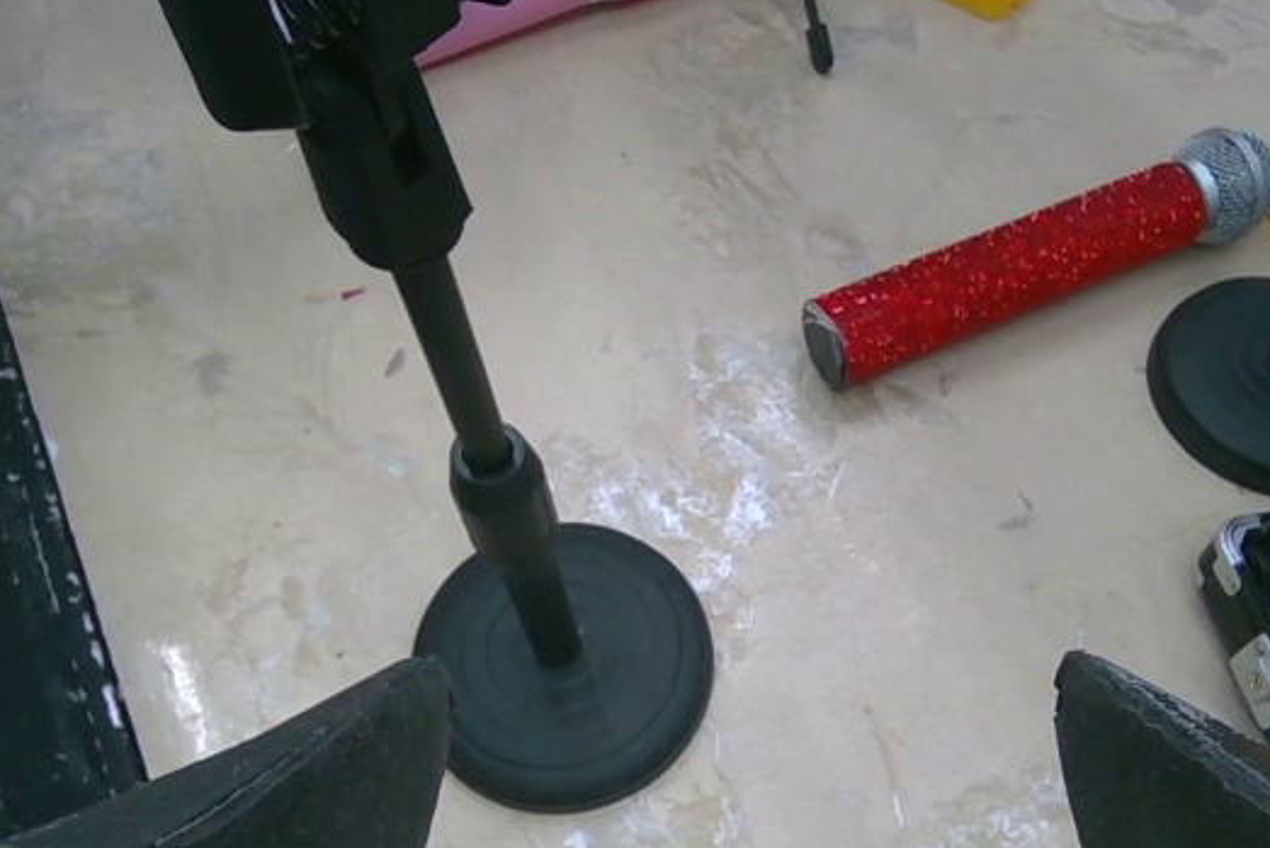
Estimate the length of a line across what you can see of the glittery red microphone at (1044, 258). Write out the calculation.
Physical size ≈ 3.7 cm
Opposite edges: (1027, 218), (1061, 298)
Apparent size = √((1061 − 1027)² + (298 − 218)²) = 87 px
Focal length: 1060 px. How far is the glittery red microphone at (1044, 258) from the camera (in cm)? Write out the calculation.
Depth = focal length × physical size ÷ apparent size = 1060 × 3.7 ÷ 87 = 45.1 cm
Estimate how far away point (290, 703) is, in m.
0.383
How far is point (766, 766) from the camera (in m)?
0.379
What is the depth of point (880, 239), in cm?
49.5
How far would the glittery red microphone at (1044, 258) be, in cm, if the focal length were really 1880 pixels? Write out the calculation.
Depth = focal length × physical size ÷ apparent size = 1880 × 3.7 ÷ 87 = 80.0 cm
